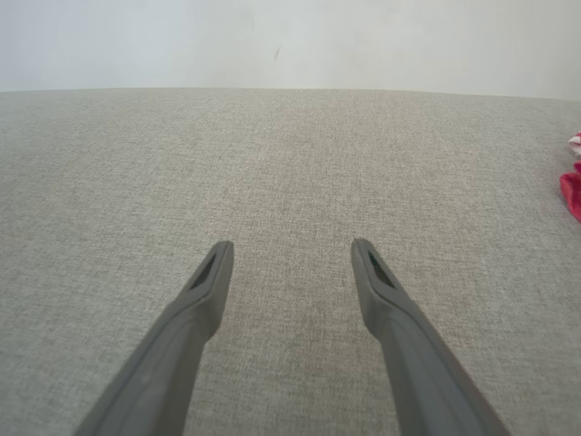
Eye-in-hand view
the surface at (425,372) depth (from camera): 2.4 inches.
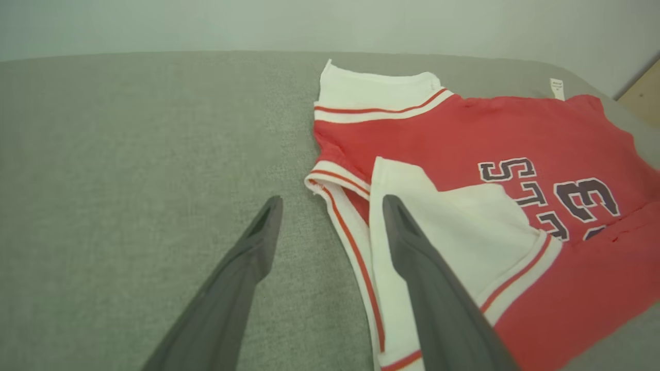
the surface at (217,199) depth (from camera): 6.5 inches.
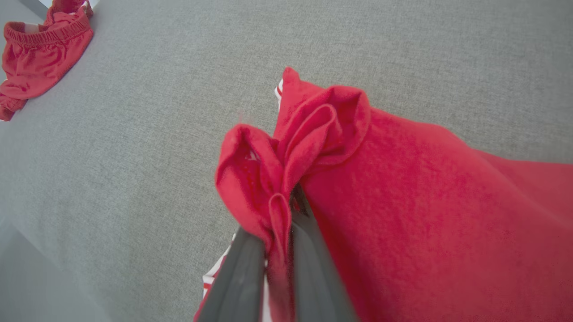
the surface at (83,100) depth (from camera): 10.3 inches.
